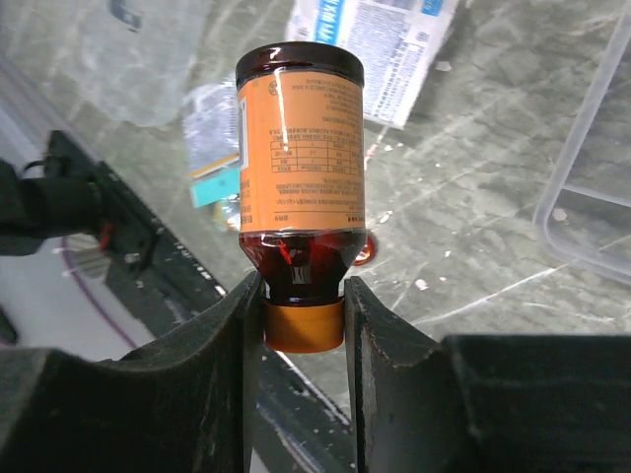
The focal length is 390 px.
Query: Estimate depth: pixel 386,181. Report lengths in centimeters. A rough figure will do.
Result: 27
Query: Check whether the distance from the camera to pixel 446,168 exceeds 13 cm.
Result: yes
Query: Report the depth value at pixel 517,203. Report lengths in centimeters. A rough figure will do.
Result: 23
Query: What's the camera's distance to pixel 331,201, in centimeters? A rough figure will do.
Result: 12
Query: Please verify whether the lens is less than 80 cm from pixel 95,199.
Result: yes
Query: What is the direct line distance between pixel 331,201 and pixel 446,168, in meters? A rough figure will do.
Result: 0.15
